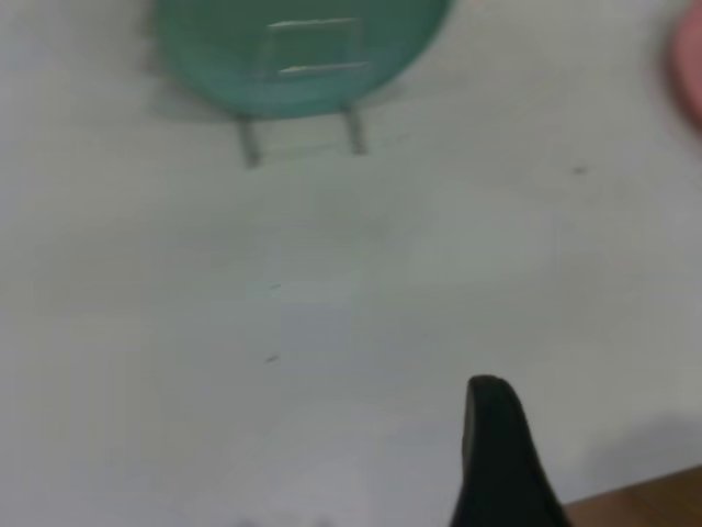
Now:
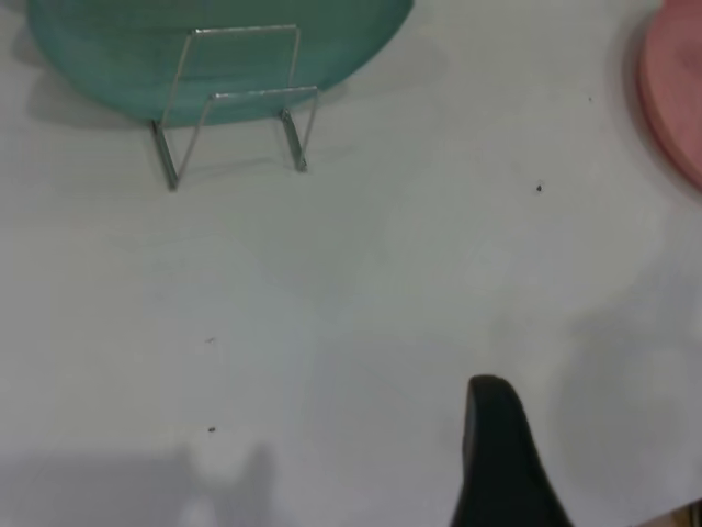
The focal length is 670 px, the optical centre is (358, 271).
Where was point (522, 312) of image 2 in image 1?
[562, 272]
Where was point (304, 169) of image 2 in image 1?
[361, 153]
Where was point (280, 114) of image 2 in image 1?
[344, 109]
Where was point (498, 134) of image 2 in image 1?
[538, 122]
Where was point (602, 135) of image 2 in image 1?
[639, 121]
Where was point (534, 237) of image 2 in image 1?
[573, 208]
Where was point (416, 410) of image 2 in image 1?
[460, 351]
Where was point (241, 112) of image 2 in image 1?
[310, 106]
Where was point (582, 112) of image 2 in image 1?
[619, 102]
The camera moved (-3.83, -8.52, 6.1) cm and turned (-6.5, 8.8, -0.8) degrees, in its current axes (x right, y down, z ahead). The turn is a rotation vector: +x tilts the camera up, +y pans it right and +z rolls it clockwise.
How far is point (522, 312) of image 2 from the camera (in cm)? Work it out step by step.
Same point in image 1: (562, 272)
Lens distortion: small
Corrected for the turn = (562, 272) rotated by (6.5, -8.8, 0.8) degrees = (455, 199)
Disparity in y = 199 - 312 = -113 px
Pixels from centre = 199 - 271 = -72 px
Depth = (focal length * move down - pixels from centre * move ahead) / disparity = (670 * (-8.52) - (-72) * 6.1) / (-113) = (-5708.4 - (-439.2)) / (-113) = -5269.2 / (-113) = 46.6 cm
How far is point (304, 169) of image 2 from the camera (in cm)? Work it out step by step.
Same point in image 1: (361, 153)
Lens distortion: small
Corrected for the turn = (361, 153) rotated by (6.5, -8.8, 0.8) degrees = (258, 70)
Disparity in y = 70 - 169 = -99 px
Pixels from centre = 70 - 271 = -201 px
Depth = (focal length * move down - pixels from centre * move ahead) / disparity = (670 * (-8.52) - (-201) * 6.1) / (-99) = (-5708.4 - (-1226.1)) / (-99) = -4482.3 / (-99) = 45.3 cm
